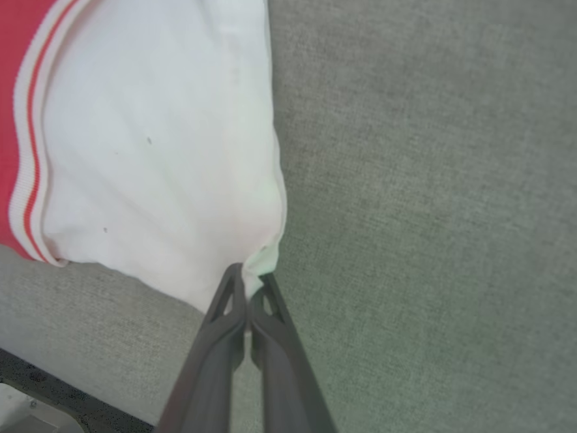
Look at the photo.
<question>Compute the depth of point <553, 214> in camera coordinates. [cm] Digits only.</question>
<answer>13.5</answer>
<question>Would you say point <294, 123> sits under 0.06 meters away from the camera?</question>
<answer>No.</answer>
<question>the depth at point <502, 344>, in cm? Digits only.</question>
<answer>13.9</answer>
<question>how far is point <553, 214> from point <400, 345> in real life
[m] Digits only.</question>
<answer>0.077</answer>
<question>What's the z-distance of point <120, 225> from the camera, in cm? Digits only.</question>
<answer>13.1</answer>
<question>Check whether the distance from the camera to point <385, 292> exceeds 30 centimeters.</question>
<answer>No.</answer>
